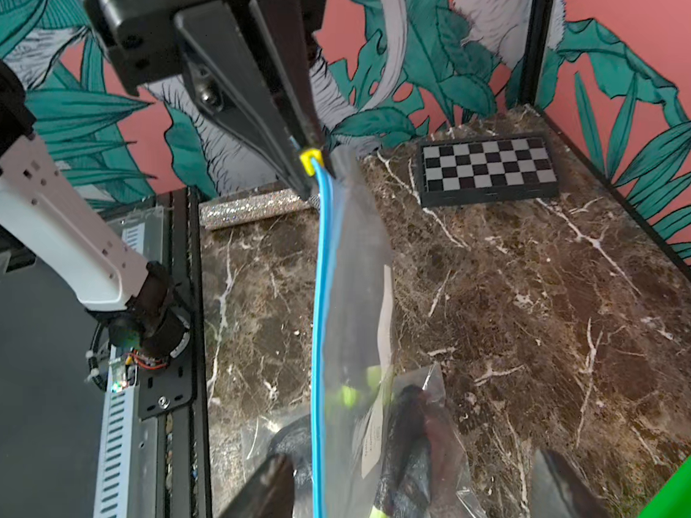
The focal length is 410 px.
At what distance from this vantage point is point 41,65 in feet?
2.138

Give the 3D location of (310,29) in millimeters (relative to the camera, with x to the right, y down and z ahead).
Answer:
(-17, -113, 216)

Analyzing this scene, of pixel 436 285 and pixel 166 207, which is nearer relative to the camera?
pixel 436 285

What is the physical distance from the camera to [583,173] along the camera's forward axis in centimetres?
68.7

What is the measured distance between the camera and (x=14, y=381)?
675 mm

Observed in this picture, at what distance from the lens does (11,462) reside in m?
0.605

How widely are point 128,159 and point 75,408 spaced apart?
0.386 m

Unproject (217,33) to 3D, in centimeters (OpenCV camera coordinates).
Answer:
(-4.9, -8.4, 16.9)

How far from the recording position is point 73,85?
0.680 metres

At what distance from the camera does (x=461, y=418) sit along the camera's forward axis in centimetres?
51.4

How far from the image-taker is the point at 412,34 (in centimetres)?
71.6

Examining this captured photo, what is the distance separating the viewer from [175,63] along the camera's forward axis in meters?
0.188

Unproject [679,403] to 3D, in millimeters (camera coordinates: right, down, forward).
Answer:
(416, 169, 461)

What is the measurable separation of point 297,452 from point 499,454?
0.779ft

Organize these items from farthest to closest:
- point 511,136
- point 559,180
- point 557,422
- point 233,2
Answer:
point 511,136, point 559,180, point 557,422, point 233,2

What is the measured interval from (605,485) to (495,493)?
124 millimetres

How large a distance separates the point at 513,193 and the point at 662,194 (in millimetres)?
232

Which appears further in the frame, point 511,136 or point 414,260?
point 511,136

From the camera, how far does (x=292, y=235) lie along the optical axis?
28.87 inches

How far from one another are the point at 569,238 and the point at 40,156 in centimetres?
67.5

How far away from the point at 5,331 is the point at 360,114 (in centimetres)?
66.6

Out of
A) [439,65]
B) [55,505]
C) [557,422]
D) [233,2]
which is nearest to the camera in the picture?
[233,2]

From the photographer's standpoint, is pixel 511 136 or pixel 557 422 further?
pixel 511 136
